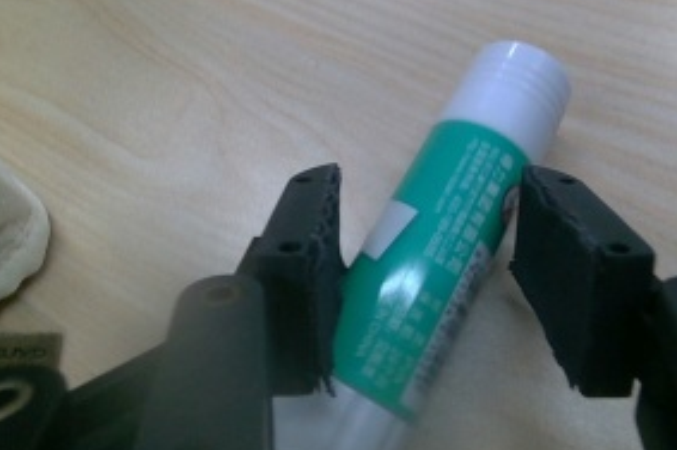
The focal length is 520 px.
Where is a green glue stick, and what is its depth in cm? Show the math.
Location: (441, 250)
Endpoints: (372, 233), (480, 285)
Size in the image = √((480 - 372)² + (285 - 233)²) = 120 px
Actual size ≈ 2.0 cm
Depth = focal length · actual size / size in the image = 520 · 2.0 / 120 = 8.7 cm
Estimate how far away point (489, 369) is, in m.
0.111
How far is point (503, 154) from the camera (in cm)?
9.2
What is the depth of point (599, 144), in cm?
13.6
